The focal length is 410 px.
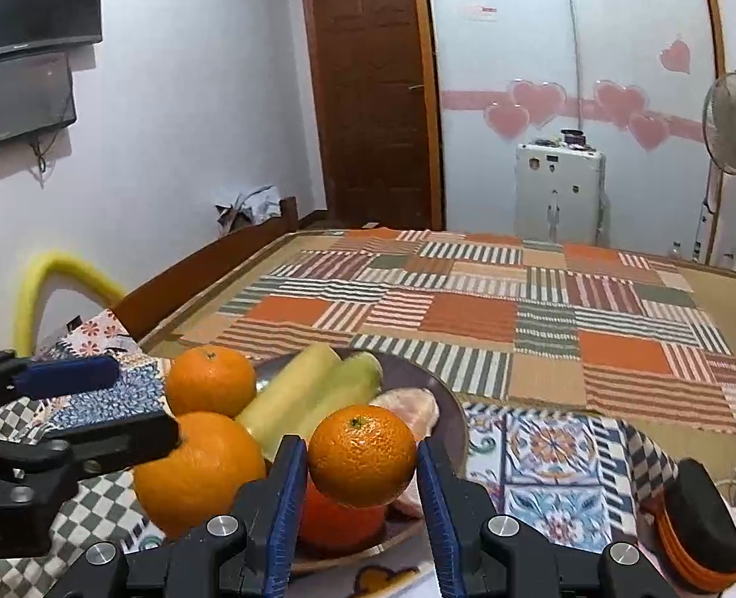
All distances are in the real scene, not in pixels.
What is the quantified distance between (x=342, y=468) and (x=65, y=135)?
1.57 metres

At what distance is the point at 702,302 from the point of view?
2.594 ft

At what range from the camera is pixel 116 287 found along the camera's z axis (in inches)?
53.27

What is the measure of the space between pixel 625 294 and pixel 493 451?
2.677 ft

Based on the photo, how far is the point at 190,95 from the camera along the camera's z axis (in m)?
1.66

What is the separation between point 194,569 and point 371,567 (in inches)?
5.90

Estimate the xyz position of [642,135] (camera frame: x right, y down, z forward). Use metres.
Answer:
(1.317, -0.836, 1.545)

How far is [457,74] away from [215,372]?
79.17 inches

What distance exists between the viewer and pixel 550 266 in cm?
101.4

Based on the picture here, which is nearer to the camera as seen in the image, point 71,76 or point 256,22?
point 71,76

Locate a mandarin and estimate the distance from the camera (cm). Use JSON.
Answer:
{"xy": [361, 456], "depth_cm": 11.1}

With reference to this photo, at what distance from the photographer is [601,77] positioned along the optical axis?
4.967 ft

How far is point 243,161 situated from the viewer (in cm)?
213.8

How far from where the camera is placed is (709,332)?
669 millimetres

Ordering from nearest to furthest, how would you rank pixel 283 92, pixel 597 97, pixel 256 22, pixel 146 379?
pixel 146 379 < pixel 597 97 < pixel 256 22 < pixel 283 92

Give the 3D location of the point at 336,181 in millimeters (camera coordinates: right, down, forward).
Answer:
(-222, -846, 2855)

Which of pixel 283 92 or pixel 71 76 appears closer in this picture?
pixel 71 76

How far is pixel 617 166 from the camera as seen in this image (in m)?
1.66
